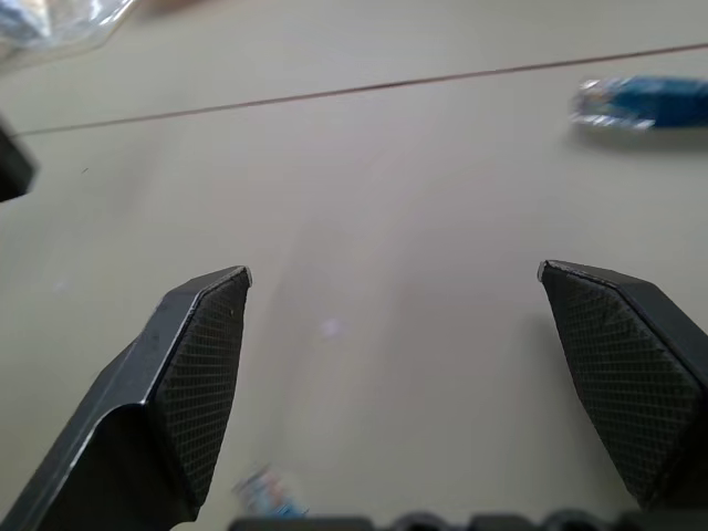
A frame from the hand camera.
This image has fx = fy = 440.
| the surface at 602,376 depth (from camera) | 7.6cm |
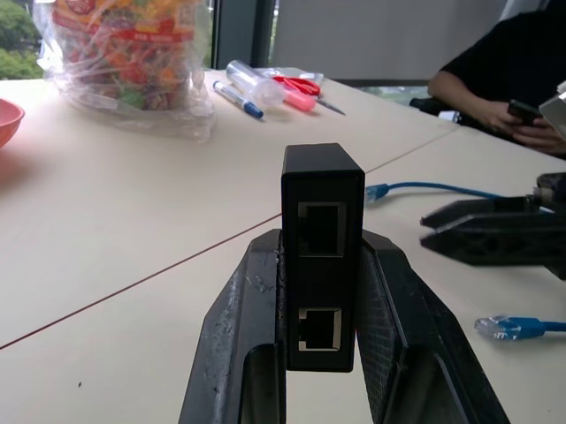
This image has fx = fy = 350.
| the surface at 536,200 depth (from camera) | 20.4cm |
